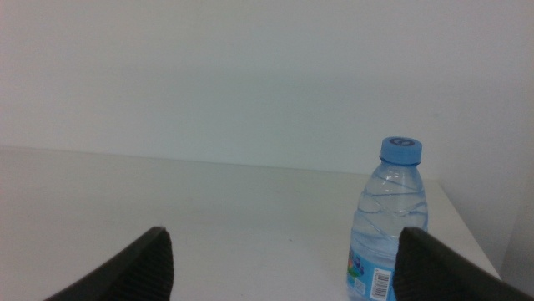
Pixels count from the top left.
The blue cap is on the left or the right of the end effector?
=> right
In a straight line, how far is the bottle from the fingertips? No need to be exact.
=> 217 millimeters
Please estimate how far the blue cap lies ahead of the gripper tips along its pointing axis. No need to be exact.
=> 184 millimeters
